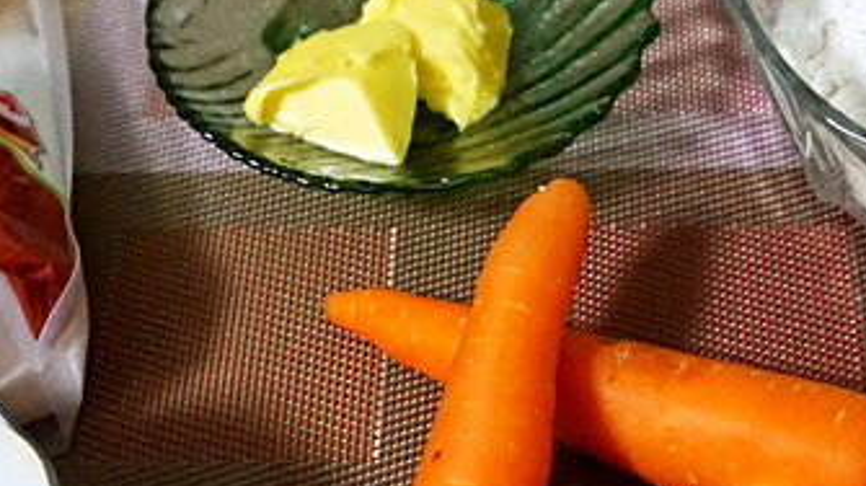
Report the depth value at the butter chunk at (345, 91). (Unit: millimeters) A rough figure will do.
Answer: 388 mm from the camera.
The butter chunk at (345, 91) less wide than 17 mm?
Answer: no
